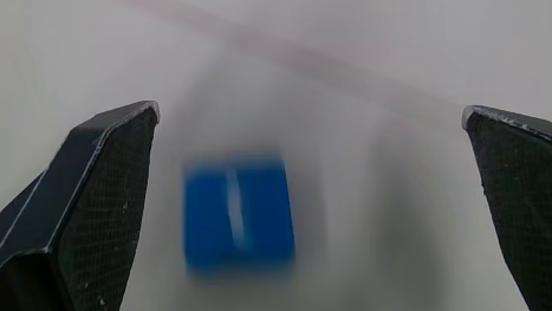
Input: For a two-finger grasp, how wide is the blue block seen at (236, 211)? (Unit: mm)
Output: Approximately 27 millimeters
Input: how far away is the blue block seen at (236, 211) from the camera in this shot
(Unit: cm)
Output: Approximately 11.6 centimeters
